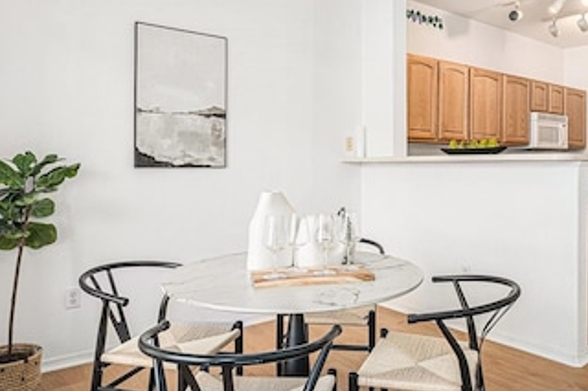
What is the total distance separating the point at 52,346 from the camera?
3.10 m

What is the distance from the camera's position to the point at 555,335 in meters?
2.87

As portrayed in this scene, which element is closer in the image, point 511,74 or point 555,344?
point 555,344

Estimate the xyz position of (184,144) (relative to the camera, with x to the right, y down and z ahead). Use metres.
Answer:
(-0.68, -0.34, 3.42)

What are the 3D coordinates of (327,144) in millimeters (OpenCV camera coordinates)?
(297, -423, 4127)

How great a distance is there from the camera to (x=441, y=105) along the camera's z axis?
14.9ft

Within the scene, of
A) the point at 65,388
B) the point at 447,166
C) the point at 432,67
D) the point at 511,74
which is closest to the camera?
the point at 65,388

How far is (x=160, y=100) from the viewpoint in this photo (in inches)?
130

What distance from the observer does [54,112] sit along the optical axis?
9.86 ft

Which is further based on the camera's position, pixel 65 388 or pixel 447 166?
pixel 447 166

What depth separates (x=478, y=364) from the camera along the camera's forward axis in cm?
183

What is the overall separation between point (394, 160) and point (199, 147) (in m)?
1.39

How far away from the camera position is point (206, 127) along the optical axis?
11.4 ft

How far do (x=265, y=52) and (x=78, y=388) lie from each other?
2.37 metres

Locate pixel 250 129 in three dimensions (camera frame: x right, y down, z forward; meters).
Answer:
(-0.28, -0.48, 3.70)

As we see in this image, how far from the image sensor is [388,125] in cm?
414

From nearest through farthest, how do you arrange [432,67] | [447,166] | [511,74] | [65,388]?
[65,388], [447,166], [432,67], [511,74]

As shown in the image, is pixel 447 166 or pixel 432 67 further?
pixel 432 67

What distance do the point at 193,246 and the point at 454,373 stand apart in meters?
2.15

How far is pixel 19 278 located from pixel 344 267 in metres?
1.84

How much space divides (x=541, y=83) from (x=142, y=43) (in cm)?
432

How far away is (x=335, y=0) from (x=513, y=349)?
9.60ft

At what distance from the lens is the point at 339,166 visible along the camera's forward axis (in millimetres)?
4208
